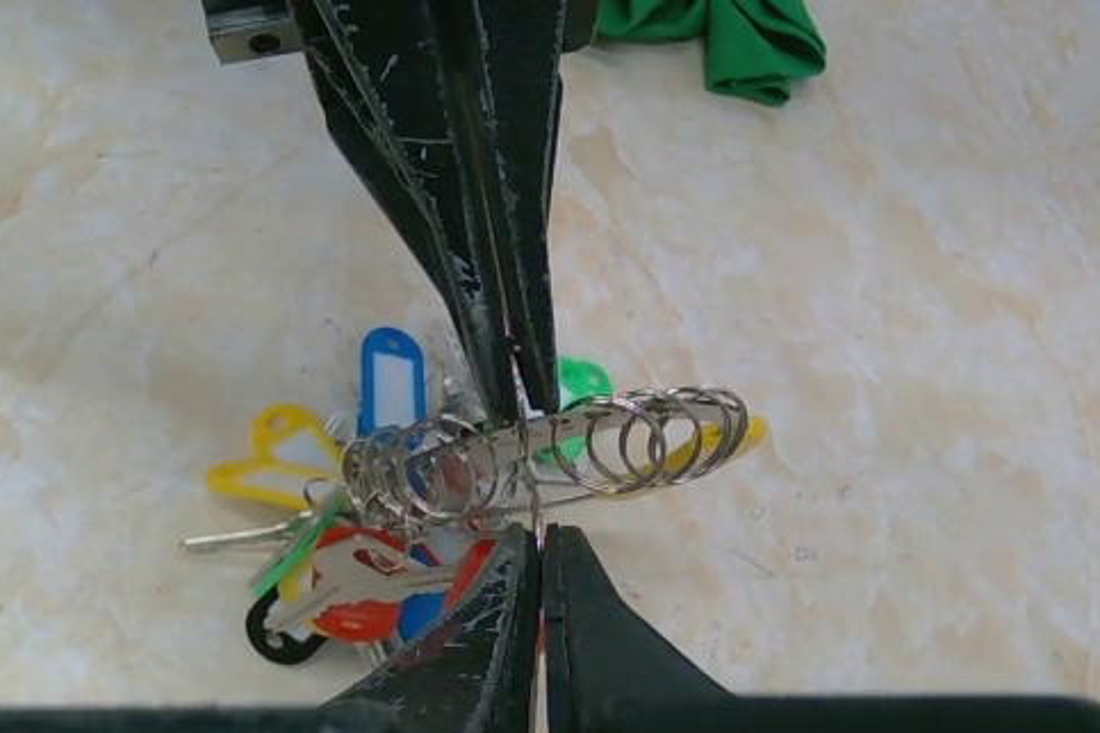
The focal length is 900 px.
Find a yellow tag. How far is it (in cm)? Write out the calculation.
Location: (294, 454)
Endpoints: (249, 497), (323, 423)
Span in the image = √((323 − 249)² + (497 − 423)²) = 105 px
Real span ≈ 3.3 cm
Distance = focal length × real span ÷ span in the image = 900 × 3.3 ÷ 105 = 28.3 cm
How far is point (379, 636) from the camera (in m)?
0.227
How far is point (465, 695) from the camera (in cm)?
7.9
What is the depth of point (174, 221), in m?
0.299
